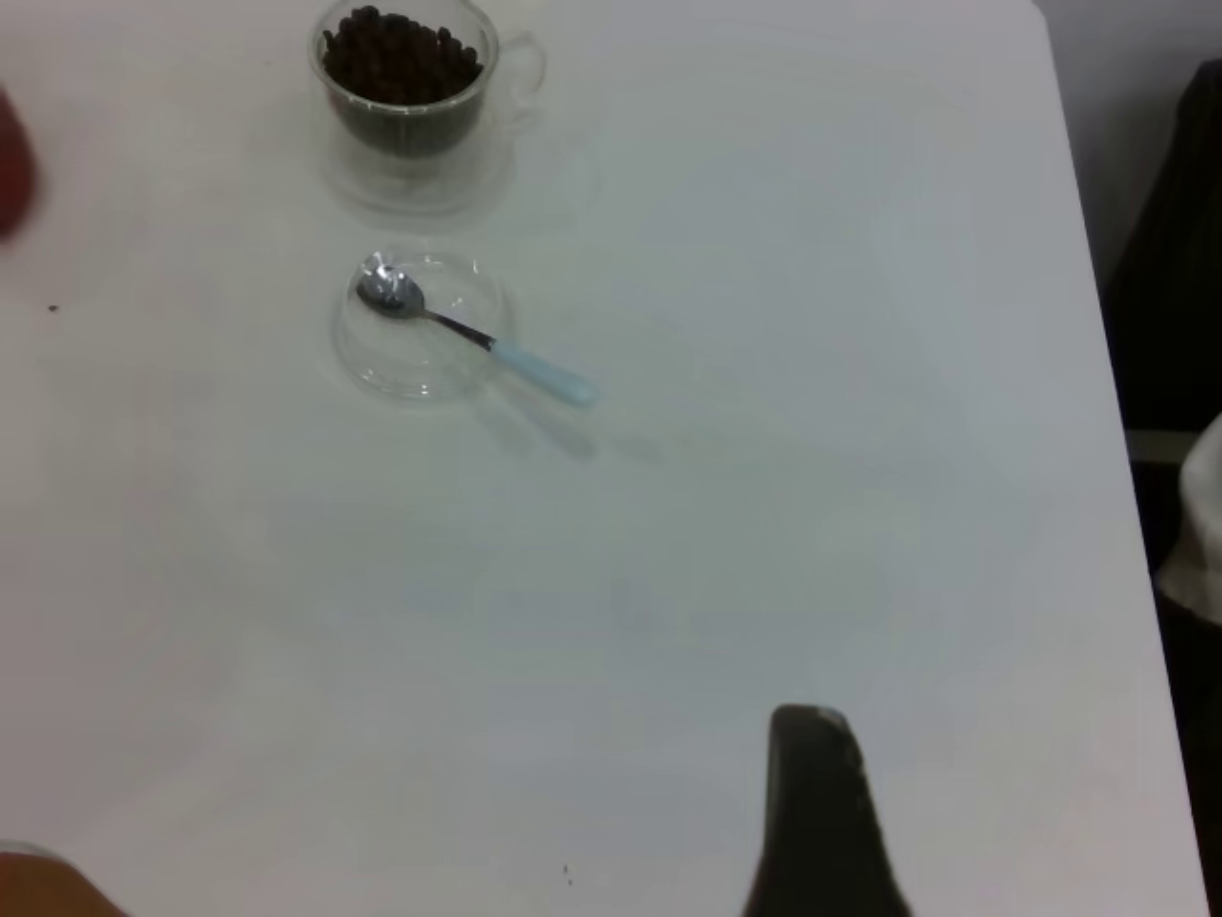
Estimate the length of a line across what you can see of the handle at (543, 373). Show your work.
Real size ≈ 5.6 cm
Endpoints: (491, 348), (594, 399)
Apparent size = sqrt((594 - 491)^2 + (399 - 348)^2) = 115 px
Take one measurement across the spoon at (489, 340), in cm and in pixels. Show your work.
Real size ≈ 12.9 cm
Endpoints: (363, 277), (597, 394)
Apparent size = sqrt((597 - 363)^2 + (394 - 277)^2) = 262 px
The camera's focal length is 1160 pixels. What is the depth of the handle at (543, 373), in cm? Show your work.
Distance = focal length * real size / apparent size = 1160 * 5.6 / 115 = 56.5 cm
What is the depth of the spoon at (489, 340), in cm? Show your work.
Distance = focal length * real size / apparent size = 1160 * 12.9 / 262 = 57.1 cm
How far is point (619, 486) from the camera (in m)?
0.527
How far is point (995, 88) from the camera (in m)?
0.682
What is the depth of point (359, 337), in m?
0.553
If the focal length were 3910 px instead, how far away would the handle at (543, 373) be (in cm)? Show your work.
Distance = focal length * real size / apparent size = 3910 * 5.6 / 115 = 190.4 cm
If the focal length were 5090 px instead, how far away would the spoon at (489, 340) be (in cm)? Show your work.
Distance = focal length * real size / apparent size = 5090 * 12.9 / 262 = 250.6 cm
